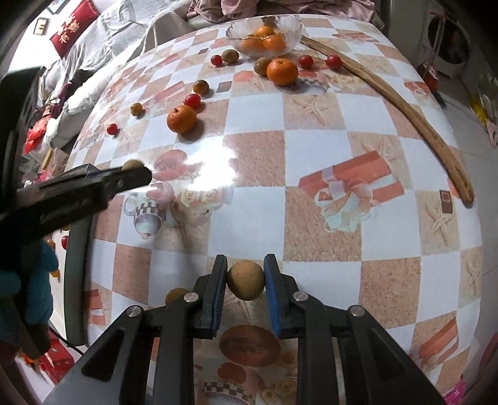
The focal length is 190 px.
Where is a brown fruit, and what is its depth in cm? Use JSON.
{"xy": [246, 276], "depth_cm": 10.6}
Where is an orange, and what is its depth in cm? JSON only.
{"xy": [282, 72], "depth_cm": 17.7}
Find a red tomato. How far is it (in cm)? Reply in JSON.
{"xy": [334, 62], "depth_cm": 17.7}
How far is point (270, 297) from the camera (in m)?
0.09
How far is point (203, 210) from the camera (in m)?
0.18
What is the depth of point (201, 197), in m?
0.18
